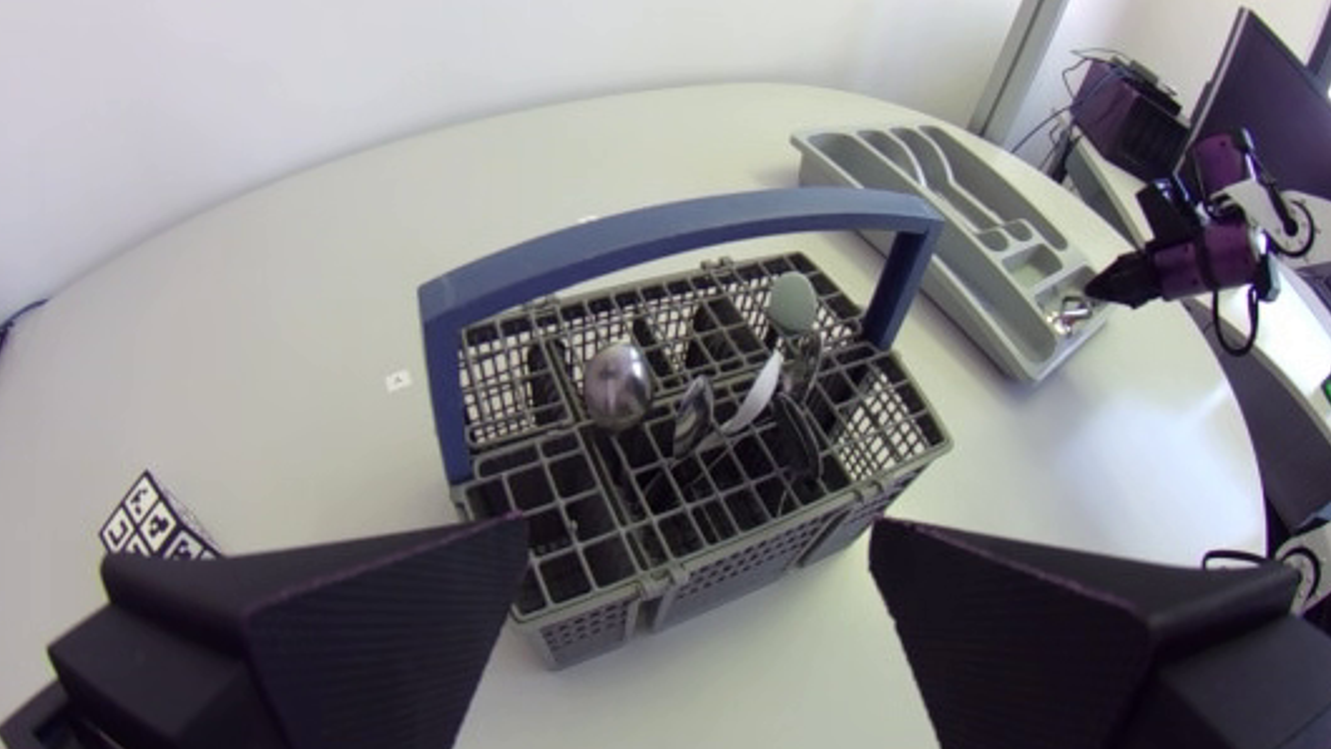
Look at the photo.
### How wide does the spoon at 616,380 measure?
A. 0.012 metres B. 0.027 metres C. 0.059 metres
B

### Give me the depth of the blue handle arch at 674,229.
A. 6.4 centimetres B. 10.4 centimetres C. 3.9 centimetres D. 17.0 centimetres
D

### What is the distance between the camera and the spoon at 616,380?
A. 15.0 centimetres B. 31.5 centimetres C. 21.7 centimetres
C

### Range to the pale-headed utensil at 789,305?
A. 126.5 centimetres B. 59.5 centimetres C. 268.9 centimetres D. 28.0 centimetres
D

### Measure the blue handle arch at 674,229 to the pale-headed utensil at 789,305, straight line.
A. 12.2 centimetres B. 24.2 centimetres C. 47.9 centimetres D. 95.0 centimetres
A

